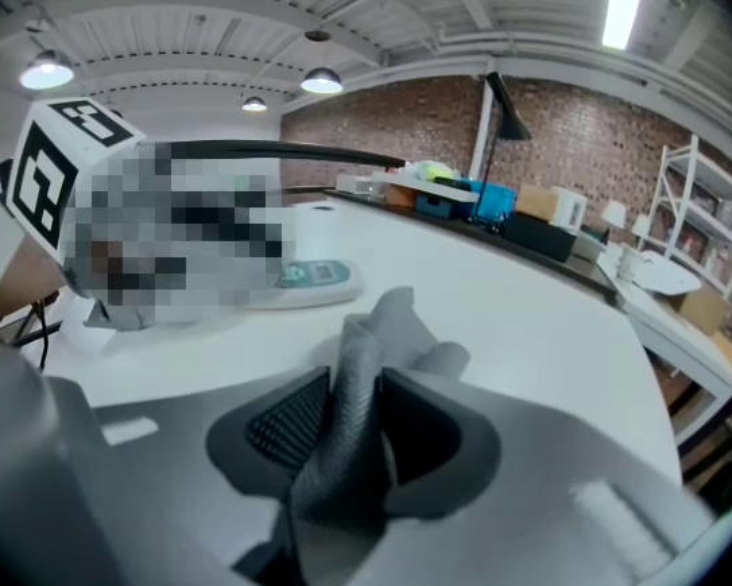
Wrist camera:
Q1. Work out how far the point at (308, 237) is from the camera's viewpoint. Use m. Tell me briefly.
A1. The z-distance from the camera to the point at (308, 237) is 0.325 m.

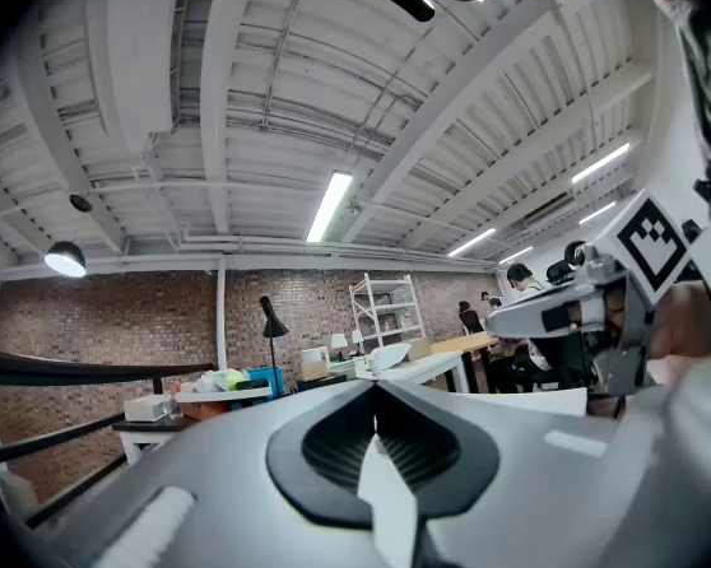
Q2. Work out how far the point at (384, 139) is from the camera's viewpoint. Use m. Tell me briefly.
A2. The z-distance from the camera to the point at (384, 139) is 1.928 m.

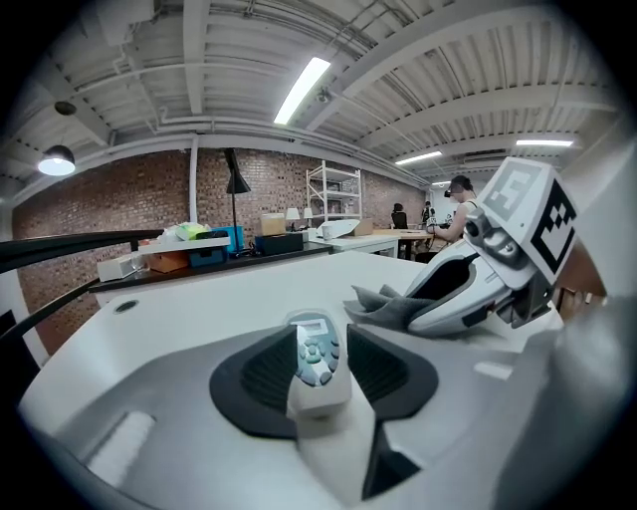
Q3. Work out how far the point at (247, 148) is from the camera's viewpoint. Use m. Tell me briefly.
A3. The z-distance from the camera to the point at (247, 148) is 2.358 m.

